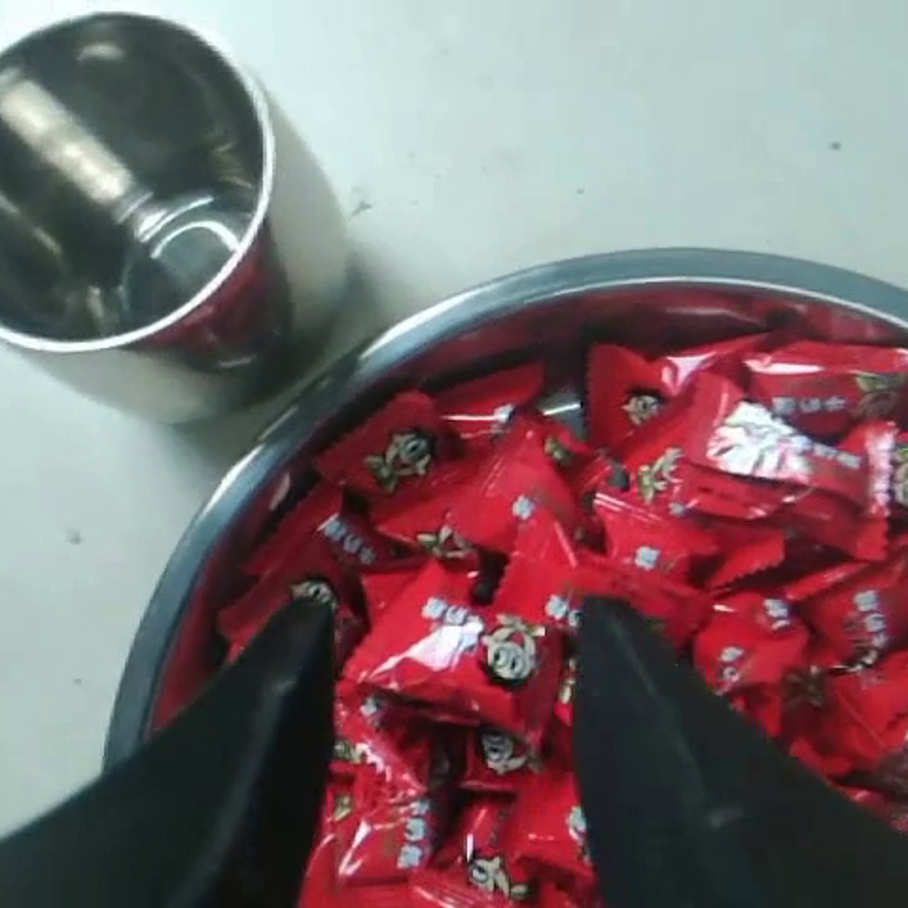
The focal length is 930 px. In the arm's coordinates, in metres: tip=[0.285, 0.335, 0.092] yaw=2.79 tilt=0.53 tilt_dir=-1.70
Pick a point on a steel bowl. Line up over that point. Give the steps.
Steel bowl: at (649, 297)
Spot straight below the gripper: (495, 628)
Error right in the image ≈ 0.032 m
Error up in the image ≈ 0.070 m
Image right, in the arm's axes = (cos(yaw), sin(yaw)) = (cos(2.79), sin(2.79)) = (-0.939, 0.344)
Image up, in the arm's axes = (-sin(yaw), cos(yaw)) = (-0.344, -0.939)
Move = error right × image right + error up × image up = 0.032 × (-0.939, 0.344) + 0.070 × (-0.344, -0.939) = (-0.054, -0.055) m
New position = tip + move = (0.285, 0.335) + (-0.054, -0.055) = (0.231, 0.280) m
Distance to move = √((-0.054)² + (-0.055)²) = 0.077 m
Lined up before the move (within 0.02 m)? 0.077 ≥ 0.02, so no
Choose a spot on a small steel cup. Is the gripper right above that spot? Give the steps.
Small steel cup: at (133, 222)
Spot straight below the gripper: (495, 628)
Error right in the image ≈ -0.090 m
Error up in the image ≈ 0.093 m
Image right, in the arm's axes = (cos(yaw), sin(yaw)) = (cos(2.79), sin(2.79)) = (-0.939, 0.344)
Image up, in the arm's axes = (-sin(yaw), cos(yaw)) = (-0.344, -0.939)
Move = error right × image right + error up × image up = -0.090 × (-0.939, 0.344) + 0.093 × (-0.344, -0.939) = (0.053, -0.118) m
New position = tip + move = (0.285, 0.335) + (0.053, -0.118) = (0.338, 0.217) m
Distance to move = √(0.053² + (-0.118)²) = 0.129 m
Lined up (within 0.02 m)? 0.129 ≥ 0.02, so no
